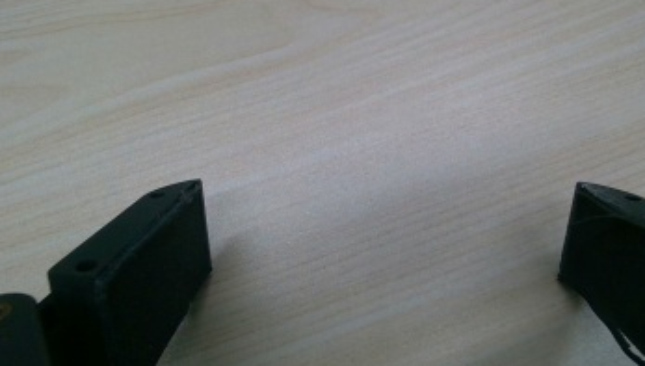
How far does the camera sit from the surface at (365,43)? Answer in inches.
About 5 inches.

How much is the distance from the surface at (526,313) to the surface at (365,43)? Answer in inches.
Just about 4 inches.

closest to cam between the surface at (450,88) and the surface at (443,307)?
The surface at (443,307) sits closer.

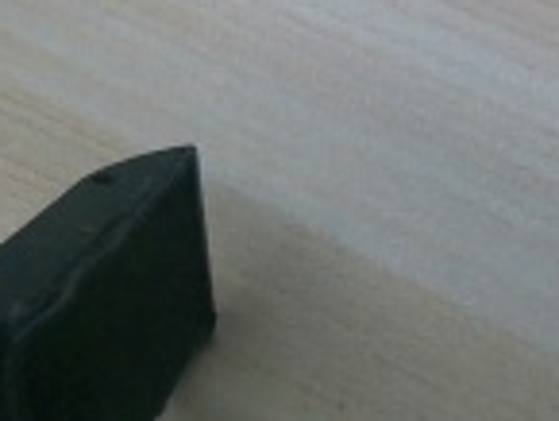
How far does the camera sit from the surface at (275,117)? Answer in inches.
About 5 inches.

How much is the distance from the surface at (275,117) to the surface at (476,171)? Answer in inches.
Just about 1 inch.

